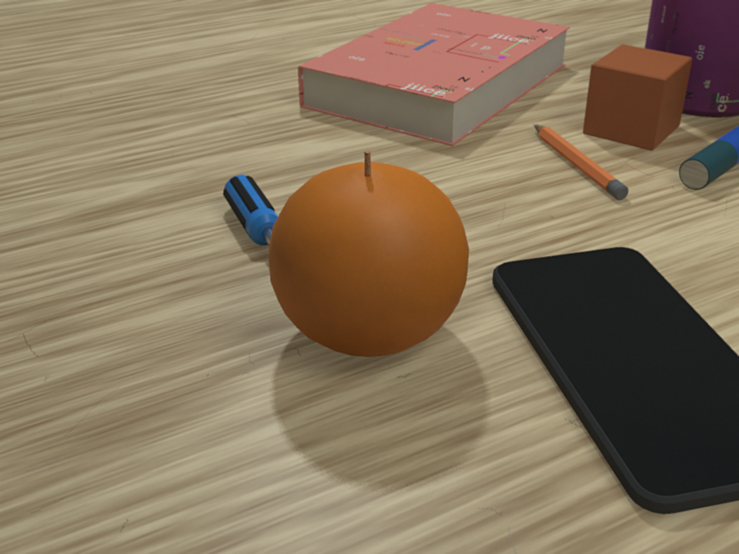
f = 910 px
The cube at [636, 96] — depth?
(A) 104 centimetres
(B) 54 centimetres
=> (B) 54 centimetres
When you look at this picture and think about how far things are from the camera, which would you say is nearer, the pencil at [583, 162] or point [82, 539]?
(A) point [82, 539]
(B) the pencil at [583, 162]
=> (A) point [82, 539]
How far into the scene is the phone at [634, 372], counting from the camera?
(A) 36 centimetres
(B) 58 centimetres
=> (A) 36 centimetres
